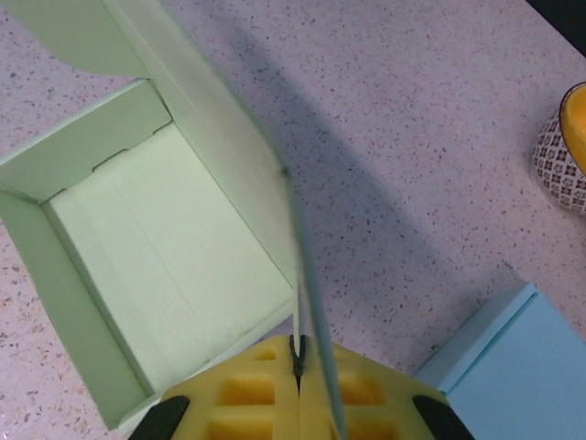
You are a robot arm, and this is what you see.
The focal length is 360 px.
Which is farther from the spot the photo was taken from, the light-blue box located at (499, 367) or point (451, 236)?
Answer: Point (451, 236)
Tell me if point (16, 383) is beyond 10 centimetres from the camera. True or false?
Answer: True
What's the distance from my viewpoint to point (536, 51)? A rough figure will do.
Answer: 39 centimetres
